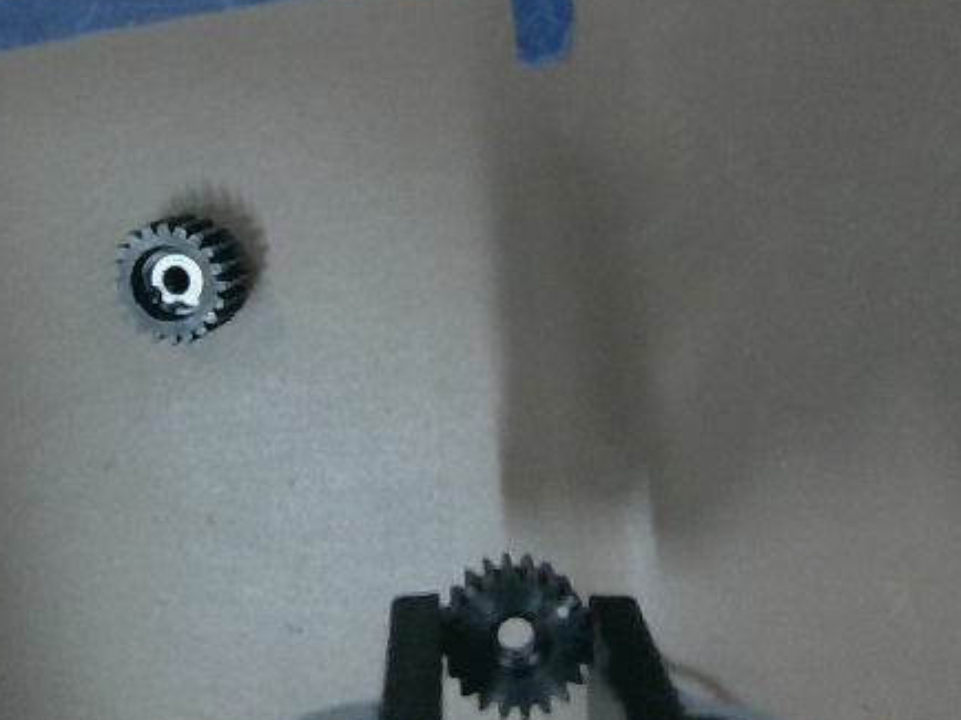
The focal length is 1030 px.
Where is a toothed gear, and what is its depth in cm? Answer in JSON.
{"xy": [514, 621], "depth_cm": 15.8}
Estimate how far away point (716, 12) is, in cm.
16.3
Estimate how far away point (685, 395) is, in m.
0.175
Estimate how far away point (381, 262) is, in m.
0.181
